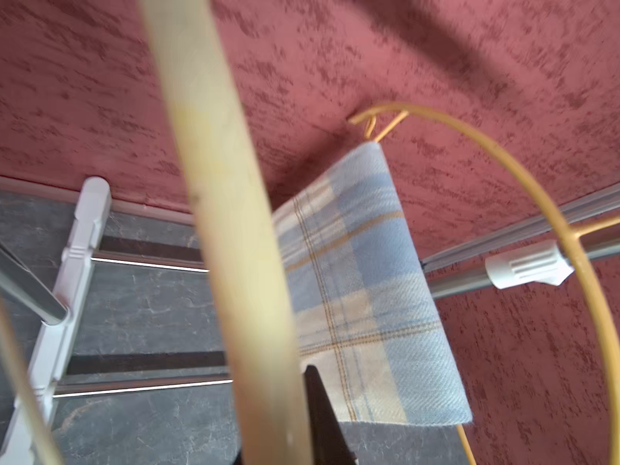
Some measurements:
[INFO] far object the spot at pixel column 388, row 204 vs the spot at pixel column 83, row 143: the spot at pixel column 83, row 143
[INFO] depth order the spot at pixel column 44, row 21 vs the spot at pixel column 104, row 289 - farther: the spot at pixel column 104, row 289
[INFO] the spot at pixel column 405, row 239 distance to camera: 269 mm
